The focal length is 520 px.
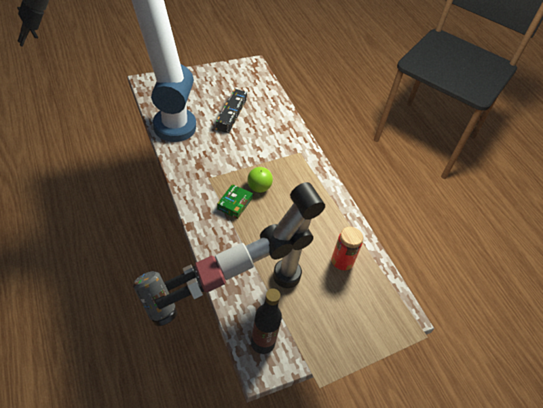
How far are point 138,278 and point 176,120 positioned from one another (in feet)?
2.077

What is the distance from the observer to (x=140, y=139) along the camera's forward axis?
2494 millimetres

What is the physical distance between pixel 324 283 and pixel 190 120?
27.17 inches

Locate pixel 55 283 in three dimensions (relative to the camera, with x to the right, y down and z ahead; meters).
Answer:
(-0.815, 0.300, 1.972)

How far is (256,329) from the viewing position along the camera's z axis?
1177 millimetres

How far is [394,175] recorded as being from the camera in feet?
8.273

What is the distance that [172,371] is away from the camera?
180.9 centimetres

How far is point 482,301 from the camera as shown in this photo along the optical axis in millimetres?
2120

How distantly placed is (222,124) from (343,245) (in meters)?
0.608

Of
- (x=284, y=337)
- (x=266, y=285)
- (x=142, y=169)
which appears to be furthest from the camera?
(x=142, y=169)

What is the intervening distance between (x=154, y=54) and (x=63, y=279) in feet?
3.279

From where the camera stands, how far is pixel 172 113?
1.582 m

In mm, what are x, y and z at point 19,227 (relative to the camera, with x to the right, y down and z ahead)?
(-1018, 95, 2113)

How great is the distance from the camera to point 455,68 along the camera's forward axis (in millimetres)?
2336

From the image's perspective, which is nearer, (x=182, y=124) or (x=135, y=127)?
(x=182, y=124)

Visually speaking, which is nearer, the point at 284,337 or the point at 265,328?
the point at 265,328

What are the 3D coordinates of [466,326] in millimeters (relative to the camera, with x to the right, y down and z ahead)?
(761, 477, 2040)

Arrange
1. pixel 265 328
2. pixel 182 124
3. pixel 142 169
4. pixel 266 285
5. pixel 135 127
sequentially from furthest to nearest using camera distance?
pixel 135 127 > pixel 142 169 > pixel 182 124 > pixel 266 285 > pixel 265 328

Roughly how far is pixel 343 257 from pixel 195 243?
0.404 m

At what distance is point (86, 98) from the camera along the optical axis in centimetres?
263.8

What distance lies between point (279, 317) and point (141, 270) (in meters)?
1.042

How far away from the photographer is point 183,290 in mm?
1134
